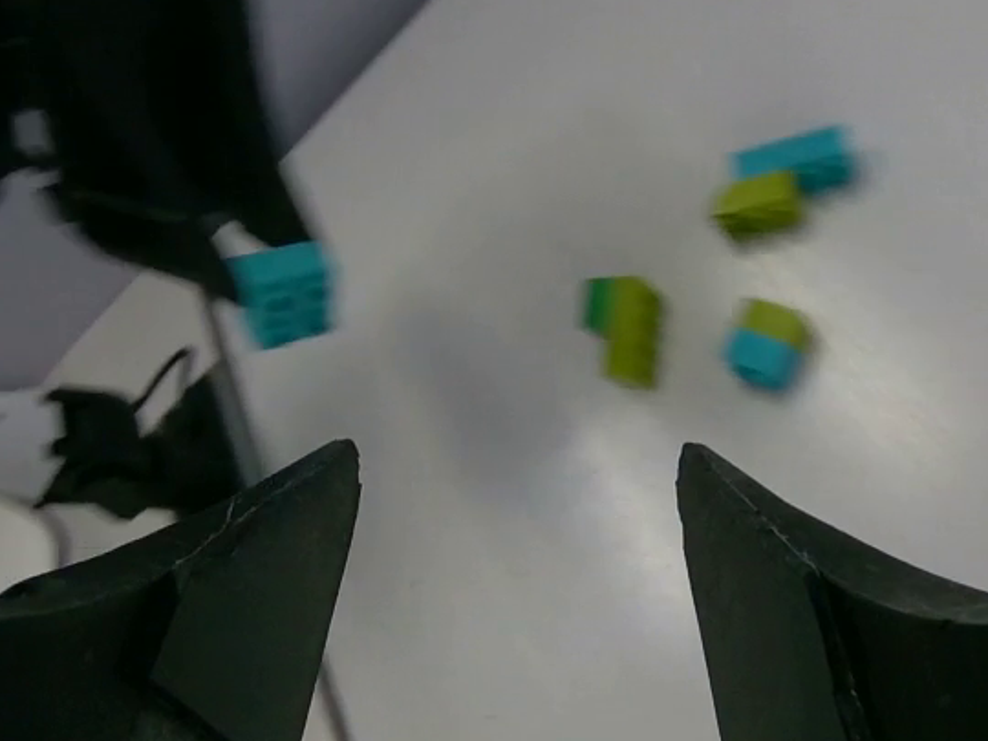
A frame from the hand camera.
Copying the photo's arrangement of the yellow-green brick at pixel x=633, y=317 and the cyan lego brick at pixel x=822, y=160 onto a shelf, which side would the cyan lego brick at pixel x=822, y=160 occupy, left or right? right
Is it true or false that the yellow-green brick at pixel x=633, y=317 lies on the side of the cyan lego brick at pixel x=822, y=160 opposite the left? false
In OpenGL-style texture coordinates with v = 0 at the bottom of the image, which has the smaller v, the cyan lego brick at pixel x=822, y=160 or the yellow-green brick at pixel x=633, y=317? the yellow-green brick
